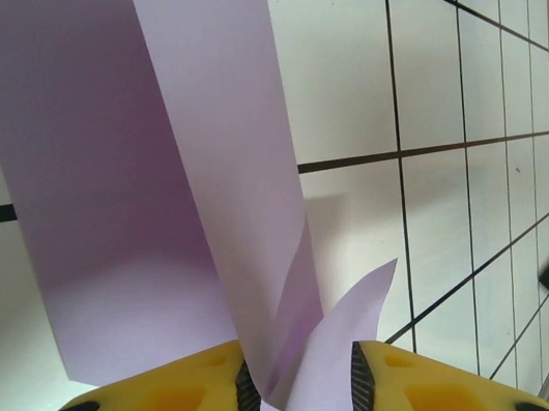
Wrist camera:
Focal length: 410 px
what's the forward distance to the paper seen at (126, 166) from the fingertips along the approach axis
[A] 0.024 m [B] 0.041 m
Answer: B
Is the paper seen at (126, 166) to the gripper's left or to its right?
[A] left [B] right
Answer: A
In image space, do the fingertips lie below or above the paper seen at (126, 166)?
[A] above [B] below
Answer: B
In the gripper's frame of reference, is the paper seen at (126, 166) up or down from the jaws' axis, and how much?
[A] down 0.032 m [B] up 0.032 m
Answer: B
